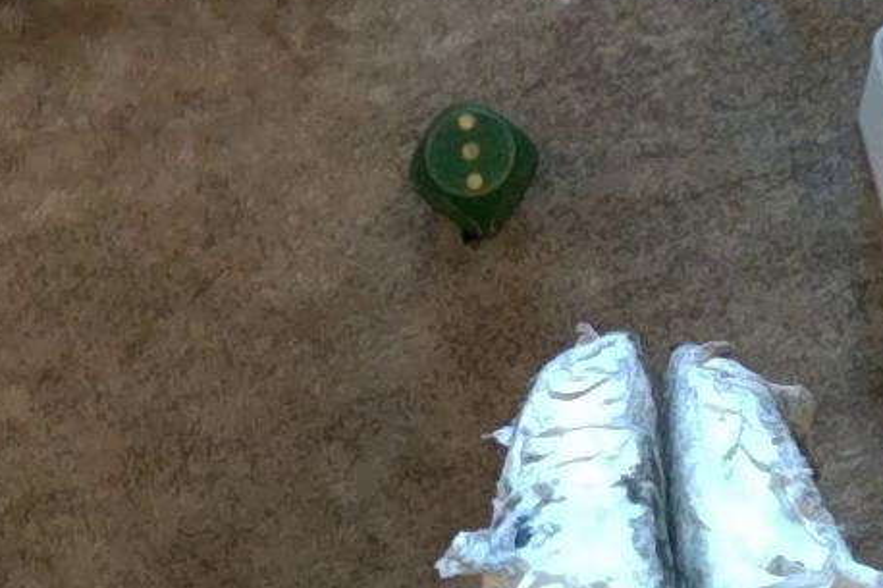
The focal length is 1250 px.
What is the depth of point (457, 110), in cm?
62.1
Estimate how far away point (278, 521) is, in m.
0.651
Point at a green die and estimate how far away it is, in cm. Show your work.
Location: (477, 157)
Opposite edges: (426, 133), (516, 203)
Size in the image = sqrt((516 - 426)^2 + (203 - 133)^2) = 114 px
True size: about 5.6 cm
Depth = focal length * true size / size in the image = 1250 * 5.6 / 114 = 61.4 cm
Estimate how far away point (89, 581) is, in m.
0.650
